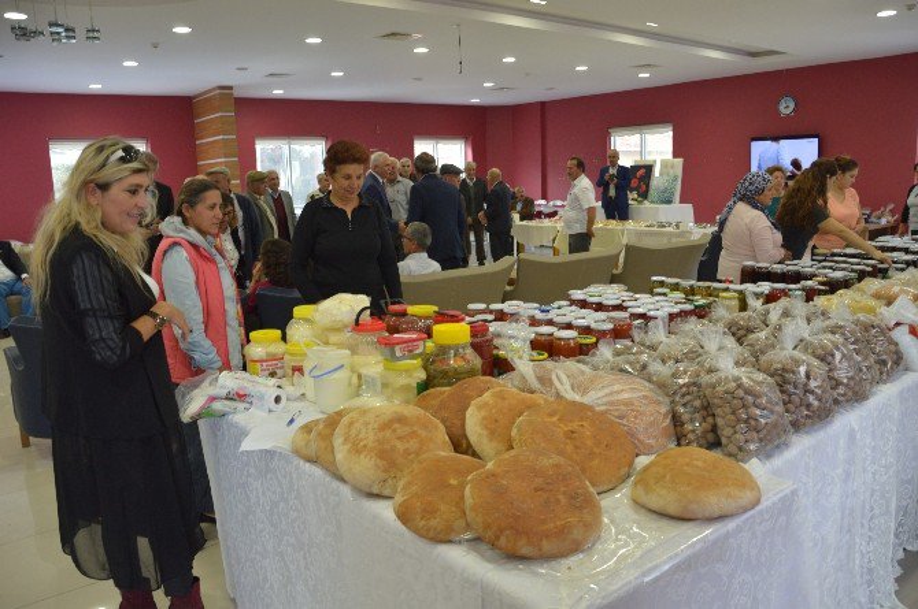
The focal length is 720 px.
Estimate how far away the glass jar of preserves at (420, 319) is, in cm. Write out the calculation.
Edges: (402, 317), (433, 323)
Real size ~ 8.5 cm
Size in the image = sqrt((433 - 402)**2 + (323 - 317)**2) = 32 px
Depth = focal length * real size / size in the image = 720 * 8.5 / 32 = 191.2 cm
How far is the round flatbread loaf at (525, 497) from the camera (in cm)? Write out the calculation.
Edges: (464, 505), (601, 505)
Real size ~ 20.3 cm
Size in the image = 601 - 464 = 137 px
Depth = focal length * real size / size in the image = 720 * 20.3 / 137 = 106.7 cm
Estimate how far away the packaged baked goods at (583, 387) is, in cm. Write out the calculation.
Edges: (515, 361), (673, 446)
Real size ~ 36.0 cm
Size in the image = sqrt((673 - 515)**2 + (446 - 361)**2) = 179 px
Depth = focal length * real size / size in the image = 720 * 36.0 / 179 = 144.8 cm
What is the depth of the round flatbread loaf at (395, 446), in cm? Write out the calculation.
Edges: (333, 450), (453, 450)
Real size ~ 21.7 cm
Size in the image = 453 - 333 = 120 px
Depth = focal length * real size / size in the image = 720 * 21.7 / 120 = 130.2 cm
